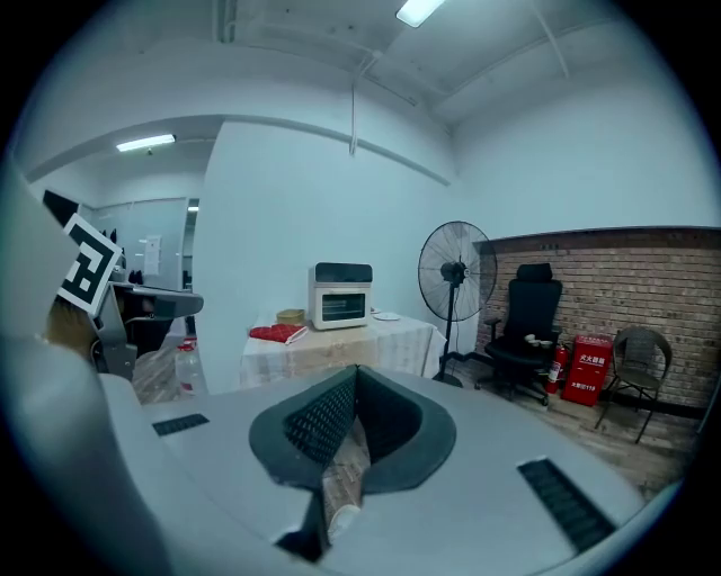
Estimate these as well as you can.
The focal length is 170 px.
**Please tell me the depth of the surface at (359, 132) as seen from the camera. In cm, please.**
around 115.6 centimetres

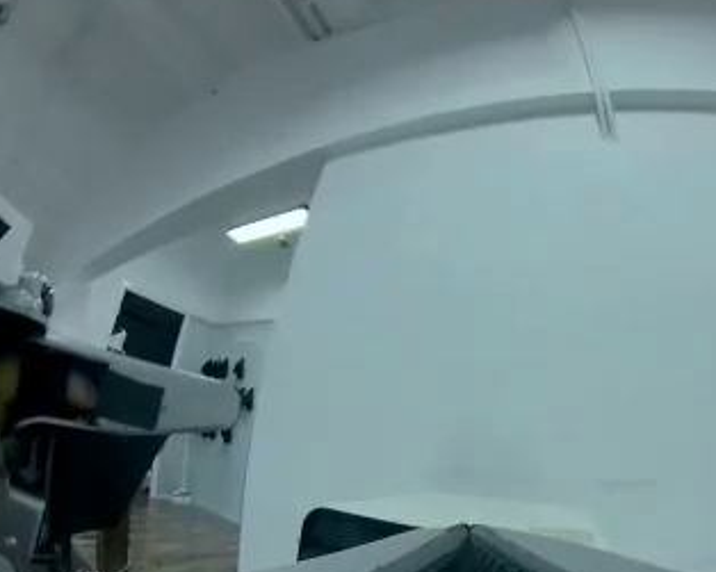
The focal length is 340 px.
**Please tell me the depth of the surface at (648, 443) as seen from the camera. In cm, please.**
around 44.2 centimetres

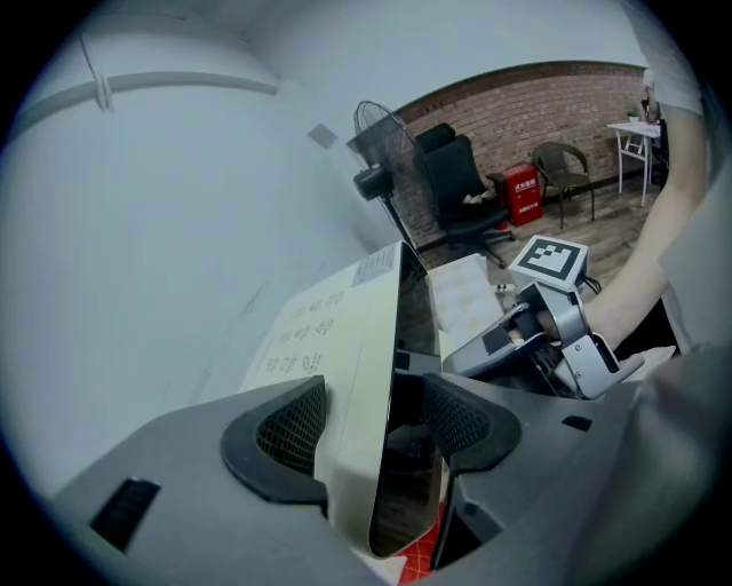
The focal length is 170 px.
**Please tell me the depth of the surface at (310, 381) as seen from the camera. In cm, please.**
around 7.9 centimetres

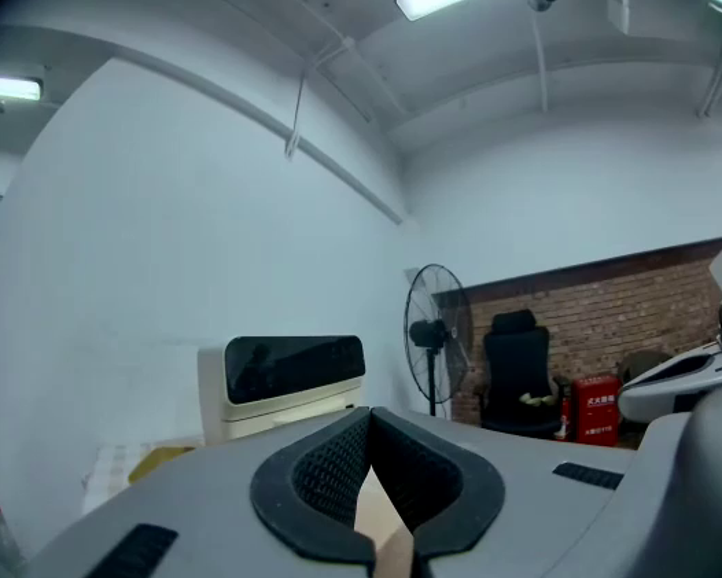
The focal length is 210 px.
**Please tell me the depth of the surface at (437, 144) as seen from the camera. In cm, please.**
around 207.1 centimetres

